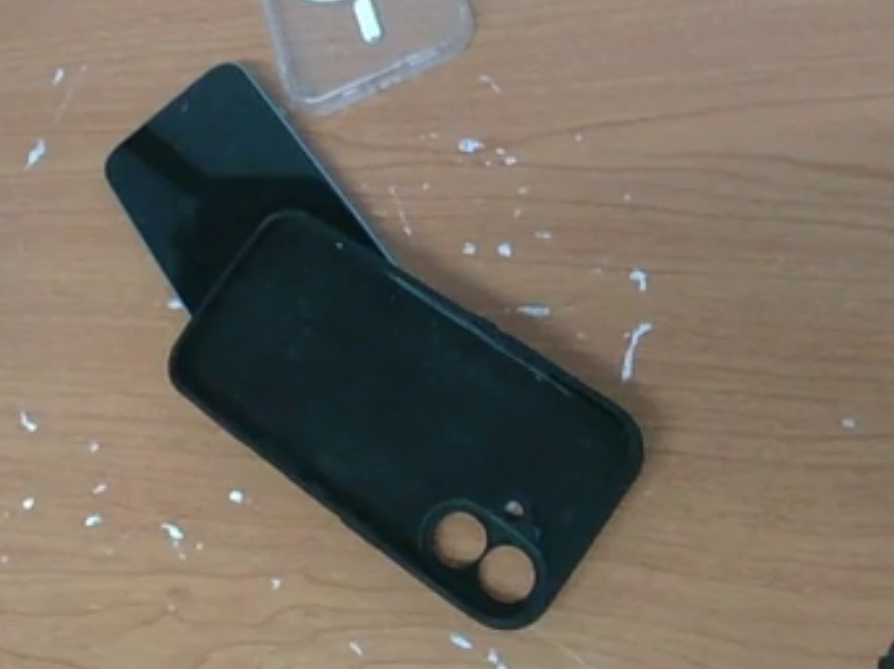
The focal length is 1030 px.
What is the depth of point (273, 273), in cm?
36.1
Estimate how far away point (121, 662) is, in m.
0.342
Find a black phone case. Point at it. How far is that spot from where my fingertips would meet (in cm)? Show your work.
Where the fingertips would meet: at (375, 662), depth ≈ 9.6 cm
Black phone case: at (369, 385), depth ≈ 33.3 cm
Ahead = object depth − fingertip depth = 33.3 − 9.6 = 23.7 cm
Right of the fingertips ≈ 0.2 cm
Down from the fingertips ≈ -0.9 cm
Straight-line distance = √(ahead² + right² + down²) = √(23.7² + 0.2² + (-0.9)²) = 23.7 cm
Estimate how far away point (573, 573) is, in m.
0.300
